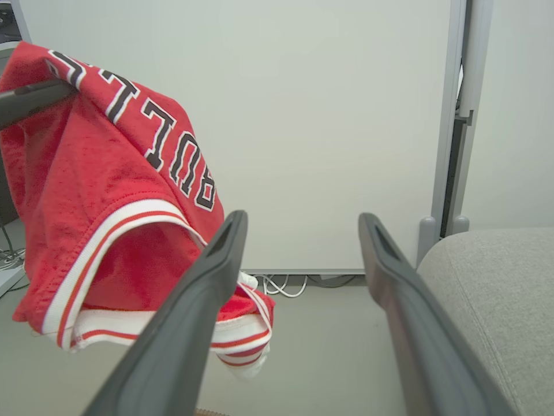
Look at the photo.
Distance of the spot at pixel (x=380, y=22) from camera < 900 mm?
Yes.
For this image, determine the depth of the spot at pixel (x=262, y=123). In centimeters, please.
Approximately 67.1 cm.
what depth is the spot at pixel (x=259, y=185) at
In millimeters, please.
It's 740 mm away.
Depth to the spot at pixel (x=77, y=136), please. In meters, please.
Roughly 0.168 m from the viewpoint.
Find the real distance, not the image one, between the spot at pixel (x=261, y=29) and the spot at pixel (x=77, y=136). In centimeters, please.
About 54.3 cm apart.
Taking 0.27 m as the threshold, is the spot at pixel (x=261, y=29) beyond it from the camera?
Yes.
